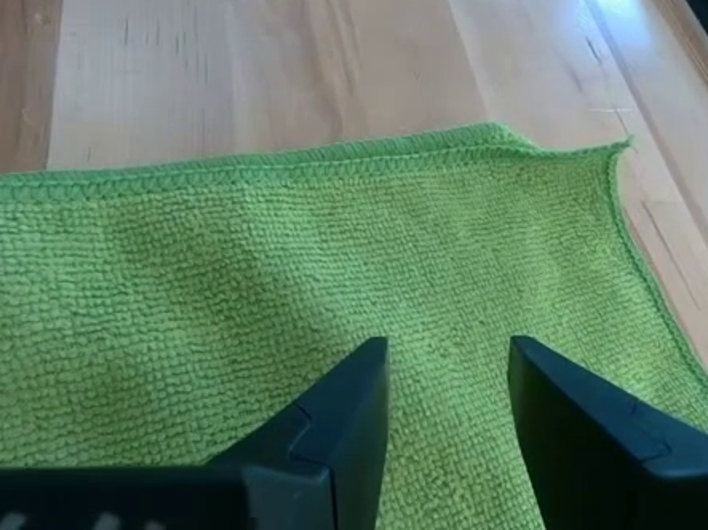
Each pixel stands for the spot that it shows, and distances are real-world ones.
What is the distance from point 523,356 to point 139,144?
0.111 metres

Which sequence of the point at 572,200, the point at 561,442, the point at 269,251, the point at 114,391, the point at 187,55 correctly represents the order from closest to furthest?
the point at 561,442 < the point at 114,391 < the point at 269,251 < the point at 187,55 < the point at 572,200

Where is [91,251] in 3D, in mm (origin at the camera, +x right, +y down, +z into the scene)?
(-60, -3, 125)

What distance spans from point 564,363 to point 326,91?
0.123 meters

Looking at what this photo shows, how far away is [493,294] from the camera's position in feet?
0.509

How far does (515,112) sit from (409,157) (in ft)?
0.198

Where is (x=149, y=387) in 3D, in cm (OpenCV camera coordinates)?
(-4.4, 2.6, 11.5)

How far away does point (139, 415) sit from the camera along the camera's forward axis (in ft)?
0.367

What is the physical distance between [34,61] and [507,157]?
14.7 centimetres

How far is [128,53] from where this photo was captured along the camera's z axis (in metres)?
0.155

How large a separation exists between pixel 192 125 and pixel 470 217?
8.8 centimetres

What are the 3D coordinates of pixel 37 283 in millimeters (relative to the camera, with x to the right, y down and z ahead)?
(-68, 4, 118)

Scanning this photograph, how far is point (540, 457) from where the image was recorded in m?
0.084

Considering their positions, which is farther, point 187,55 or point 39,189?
point 187,55

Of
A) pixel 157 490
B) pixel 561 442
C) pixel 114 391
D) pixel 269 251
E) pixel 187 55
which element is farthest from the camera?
pixel 187 55

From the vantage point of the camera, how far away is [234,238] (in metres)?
0.138

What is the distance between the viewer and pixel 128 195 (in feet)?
0.440

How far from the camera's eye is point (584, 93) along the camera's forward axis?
8.85 inches

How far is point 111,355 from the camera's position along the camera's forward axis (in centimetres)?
11.6

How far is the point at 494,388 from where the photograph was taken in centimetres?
14.0

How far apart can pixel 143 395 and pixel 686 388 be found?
16.4cm

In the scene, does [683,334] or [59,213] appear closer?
[59,213]
